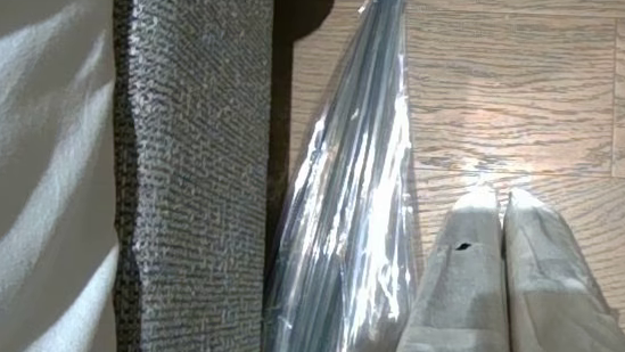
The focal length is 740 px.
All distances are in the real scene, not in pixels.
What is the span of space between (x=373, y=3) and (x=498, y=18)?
0.106 m

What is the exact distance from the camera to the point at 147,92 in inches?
12.69

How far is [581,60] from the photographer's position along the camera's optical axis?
0.606 metres

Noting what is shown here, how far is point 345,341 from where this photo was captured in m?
0.543

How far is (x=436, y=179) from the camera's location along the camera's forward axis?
24.20 inches

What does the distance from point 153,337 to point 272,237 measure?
0.294 metres

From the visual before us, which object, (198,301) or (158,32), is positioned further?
(198,301)

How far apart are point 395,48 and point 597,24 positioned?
17.1cm

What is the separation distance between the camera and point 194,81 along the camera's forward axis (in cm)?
36.4

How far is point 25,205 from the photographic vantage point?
0.773ft

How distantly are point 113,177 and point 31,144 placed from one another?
0.064 m

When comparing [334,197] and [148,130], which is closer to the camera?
[148,130]

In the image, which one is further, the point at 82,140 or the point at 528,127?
the point at 528,127

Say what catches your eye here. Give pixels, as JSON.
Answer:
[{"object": "folded clear umbrella", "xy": [347, 218]}]

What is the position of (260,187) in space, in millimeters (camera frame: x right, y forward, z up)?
(-33, 491, -9)

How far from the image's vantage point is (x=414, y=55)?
2.075 ft

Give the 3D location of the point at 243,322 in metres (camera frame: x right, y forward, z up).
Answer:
(-0.041, 0.448, -0.088)

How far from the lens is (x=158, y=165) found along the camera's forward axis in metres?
0.327
